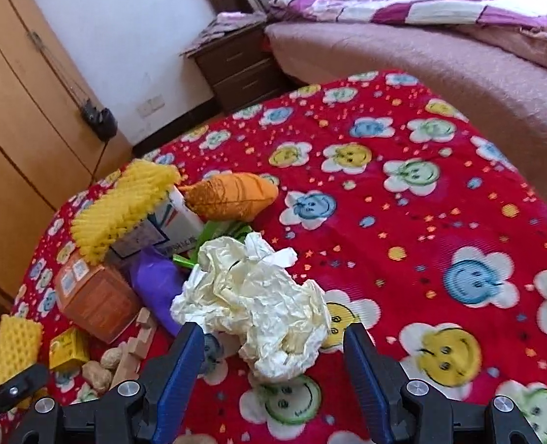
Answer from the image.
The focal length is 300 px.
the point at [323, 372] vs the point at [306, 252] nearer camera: the point at [323, 372]
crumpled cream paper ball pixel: [256, 293]
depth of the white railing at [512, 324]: white railing not visible
